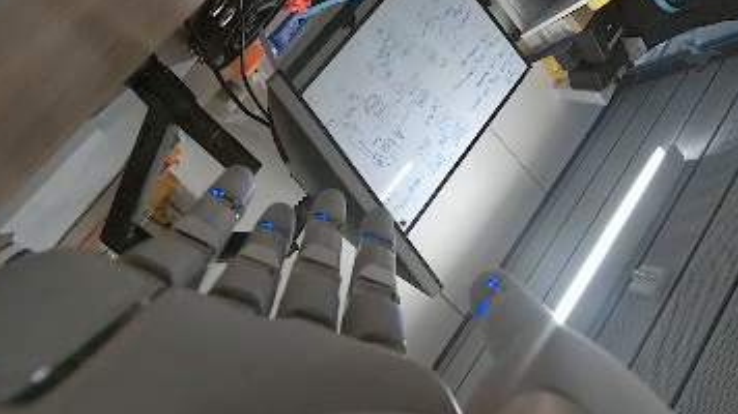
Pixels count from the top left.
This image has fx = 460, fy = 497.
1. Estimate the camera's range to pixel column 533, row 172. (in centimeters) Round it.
270
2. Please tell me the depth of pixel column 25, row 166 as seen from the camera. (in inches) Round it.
18
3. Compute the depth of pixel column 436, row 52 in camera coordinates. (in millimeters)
2256
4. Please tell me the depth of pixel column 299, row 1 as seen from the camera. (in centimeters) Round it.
92
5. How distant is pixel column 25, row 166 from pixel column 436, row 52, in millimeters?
2037
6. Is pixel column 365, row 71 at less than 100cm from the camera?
no
